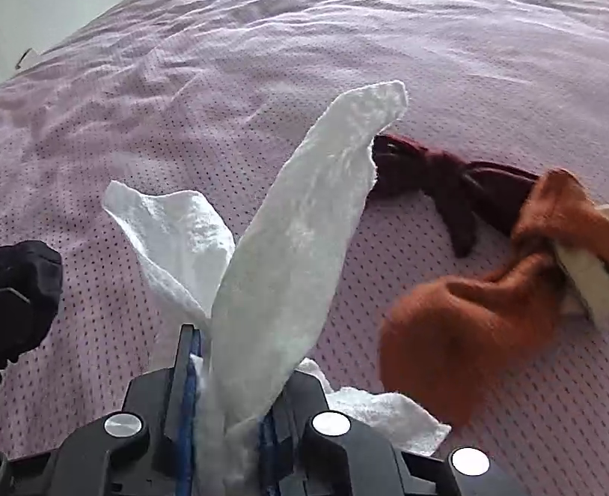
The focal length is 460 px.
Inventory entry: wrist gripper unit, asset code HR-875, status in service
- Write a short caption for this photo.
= Gripper holding crumpled white material
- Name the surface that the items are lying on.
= Dotted pinkish-purple fabric
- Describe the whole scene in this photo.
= A black gripper holds a crumpled white tissue or cloth upright between its jaws. To the right lie a rust-orange fabric item and a knotted dark maroon one, and a black object sits at the left edge. Everything is over a wrinkled pinkish-purple fabric with small dark dots.
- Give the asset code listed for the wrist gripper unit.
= HR-875
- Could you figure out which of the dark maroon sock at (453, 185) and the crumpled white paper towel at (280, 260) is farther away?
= dark maroon sock
